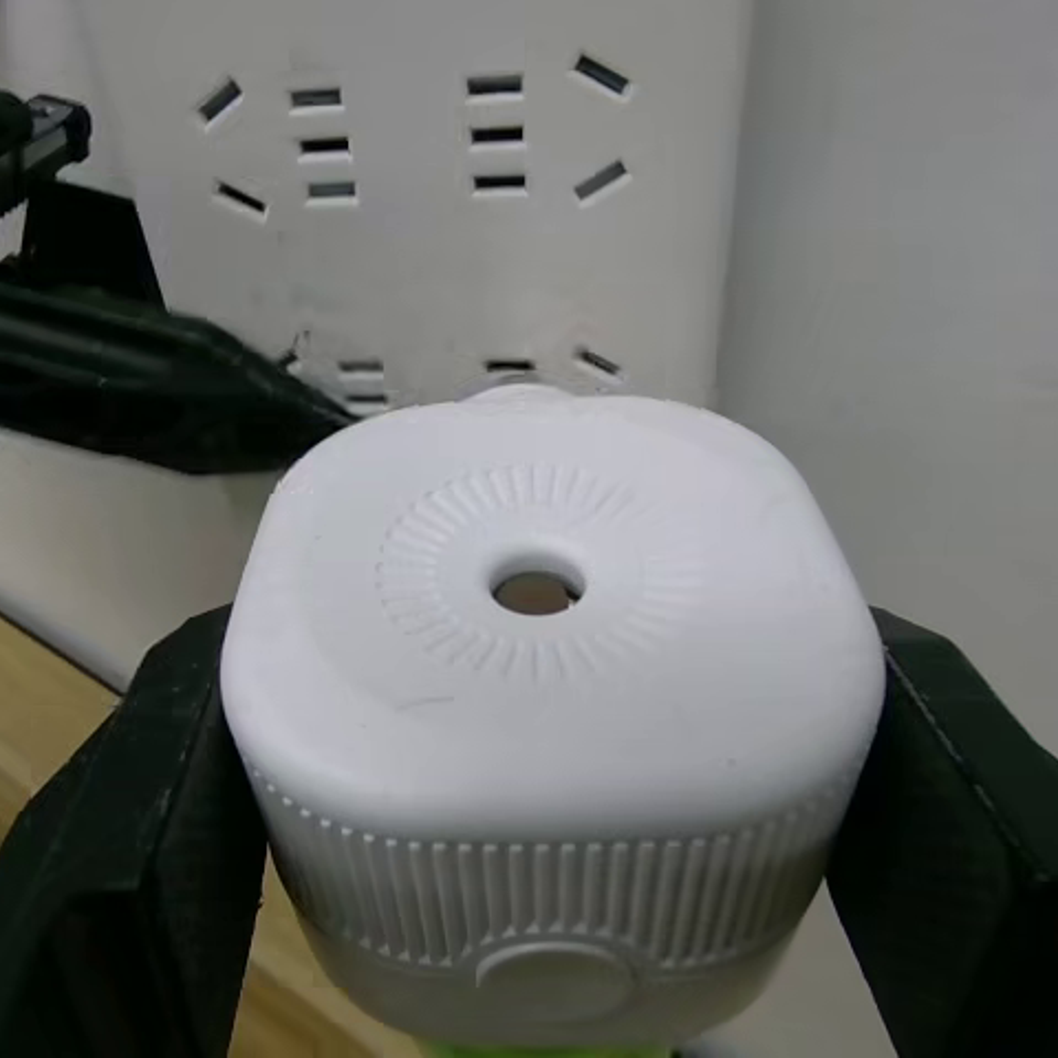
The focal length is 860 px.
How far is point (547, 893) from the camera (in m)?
0.064
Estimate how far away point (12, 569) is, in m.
0.449
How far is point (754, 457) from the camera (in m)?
0.089
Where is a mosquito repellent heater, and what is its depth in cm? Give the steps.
Position in the image: (554, 673)
Endpoints: (228, 716), (876, 716)
Span in pixels = 876 − 228 = 648 px
Real span ≈ 5.1 cm
Distance from the camera = focal length × real span / span in pixels = 860 × 5.1 / 648 = 6.8 cm
